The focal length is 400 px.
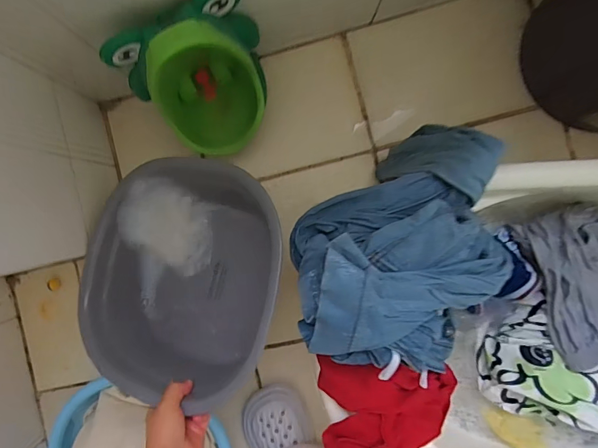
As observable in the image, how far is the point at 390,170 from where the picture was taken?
66.3cm

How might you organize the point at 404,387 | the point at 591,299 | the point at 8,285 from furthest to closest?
the point at 8,285, the point at 591,299, the point at 404,387

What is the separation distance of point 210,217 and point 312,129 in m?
0.262

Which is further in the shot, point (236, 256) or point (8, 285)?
point (8, 285)

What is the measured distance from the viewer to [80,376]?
0.792m

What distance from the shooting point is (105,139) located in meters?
0.711

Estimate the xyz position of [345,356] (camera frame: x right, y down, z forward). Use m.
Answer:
(0.045, 0.140, 0.446)

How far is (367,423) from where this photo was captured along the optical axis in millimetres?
508

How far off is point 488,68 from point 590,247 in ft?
1.171

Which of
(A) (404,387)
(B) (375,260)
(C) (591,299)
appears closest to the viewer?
(B) (375,260)

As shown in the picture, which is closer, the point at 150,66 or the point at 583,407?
the point at 150,66

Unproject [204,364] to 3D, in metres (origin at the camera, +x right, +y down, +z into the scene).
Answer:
(-0.134, 0.195, 0.548)

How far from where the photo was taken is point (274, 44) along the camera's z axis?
0.723 metres

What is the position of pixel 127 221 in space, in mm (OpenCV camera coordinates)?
(-262, -3, 578)

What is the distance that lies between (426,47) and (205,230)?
53.9 cm

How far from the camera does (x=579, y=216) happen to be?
629 mm

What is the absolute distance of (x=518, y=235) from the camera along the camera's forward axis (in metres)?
0.640

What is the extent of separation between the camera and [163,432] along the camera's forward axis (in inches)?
16.13

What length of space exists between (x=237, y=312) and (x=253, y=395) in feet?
0.820

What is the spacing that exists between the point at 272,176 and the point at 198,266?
23.3cm

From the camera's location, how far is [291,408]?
709mm

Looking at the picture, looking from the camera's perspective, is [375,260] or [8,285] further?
[8,285]

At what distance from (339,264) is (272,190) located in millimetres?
360
